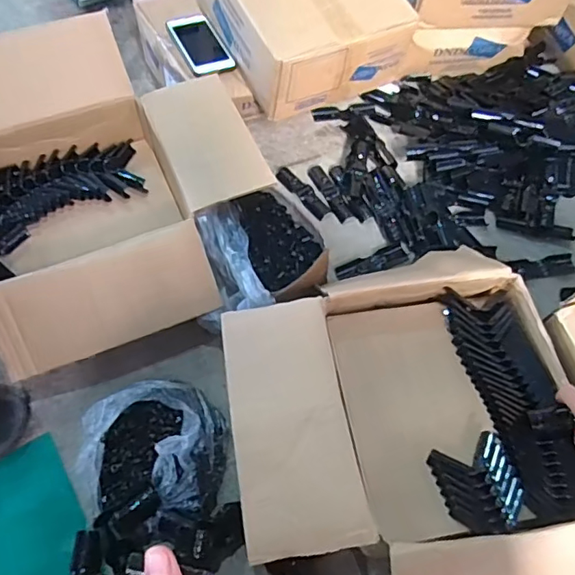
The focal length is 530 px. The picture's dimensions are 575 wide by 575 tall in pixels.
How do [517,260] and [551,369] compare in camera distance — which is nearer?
[551,369]

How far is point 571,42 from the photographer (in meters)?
1.08

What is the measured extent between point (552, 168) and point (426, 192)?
24.0cm

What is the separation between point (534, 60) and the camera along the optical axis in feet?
3.80

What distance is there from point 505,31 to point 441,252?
51.4 cm

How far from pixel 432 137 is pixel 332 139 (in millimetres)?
189

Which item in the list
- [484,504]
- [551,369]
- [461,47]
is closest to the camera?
[484,504]

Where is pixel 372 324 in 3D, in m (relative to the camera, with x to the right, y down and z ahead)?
(0.119, 0.052, 0.744)

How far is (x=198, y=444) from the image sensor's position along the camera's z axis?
70.1 centimetres

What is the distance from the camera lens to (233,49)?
93.8cm

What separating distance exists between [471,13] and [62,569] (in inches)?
43.58

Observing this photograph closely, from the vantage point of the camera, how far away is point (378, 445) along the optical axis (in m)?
0.70

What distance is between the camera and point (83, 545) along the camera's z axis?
0.66 meters

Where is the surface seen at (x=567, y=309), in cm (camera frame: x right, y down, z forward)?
(36.5, 2.9, 69.7)

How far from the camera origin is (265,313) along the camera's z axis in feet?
2.27

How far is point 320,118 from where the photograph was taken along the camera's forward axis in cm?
106.3

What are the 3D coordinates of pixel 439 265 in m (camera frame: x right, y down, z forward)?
(0.225, -0.033, 0.789)

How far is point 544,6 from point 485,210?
0.42 metres

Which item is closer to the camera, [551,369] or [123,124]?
[551,369]

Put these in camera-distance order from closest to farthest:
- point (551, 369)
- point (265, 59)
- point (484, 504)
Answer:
point (484, 504) → point (551, 369) → point (265, 59)

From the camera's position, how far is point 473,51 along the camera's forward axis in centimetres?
106.2

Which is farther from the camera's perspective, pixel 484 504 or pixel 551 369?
pixel 551 369

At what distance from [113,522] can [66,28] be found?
739 millimetres
